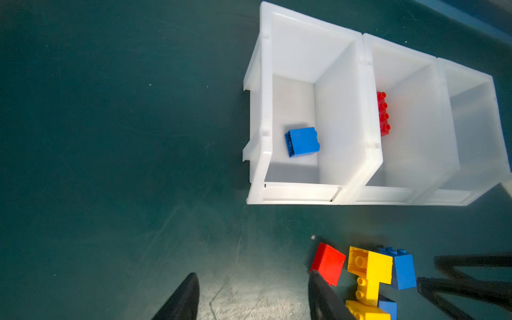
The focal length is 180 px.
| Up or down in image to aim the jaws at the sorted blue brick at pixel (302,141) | Up. |
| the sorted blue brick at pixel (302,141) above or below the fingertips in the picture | Above. |
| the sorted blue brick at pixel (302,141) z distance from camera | 23.3 centimeters. |
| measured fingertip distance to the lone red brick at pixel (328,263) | 16.9 centimeters. |
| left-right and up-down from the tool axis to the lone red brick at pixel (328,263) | Right 9.5 centimeters; down 10.8 centimeters. |
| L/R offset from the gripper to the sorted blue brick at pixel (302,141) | Right 6.6 centimeters. |
